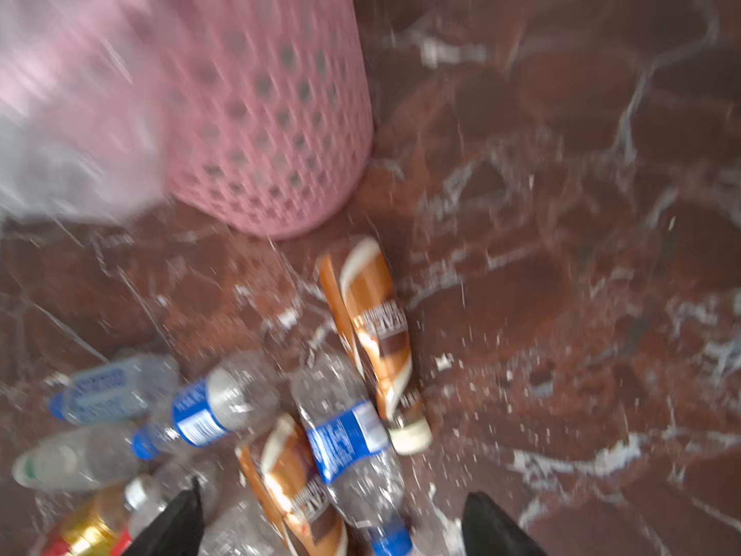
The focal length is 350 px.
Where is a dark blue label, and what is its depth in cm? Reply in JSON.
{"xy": [348, 438], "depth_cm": 27.6}
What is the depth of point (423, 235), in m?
0.33
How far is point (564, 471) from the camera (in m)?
0.26
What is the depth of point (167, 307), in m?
0.42
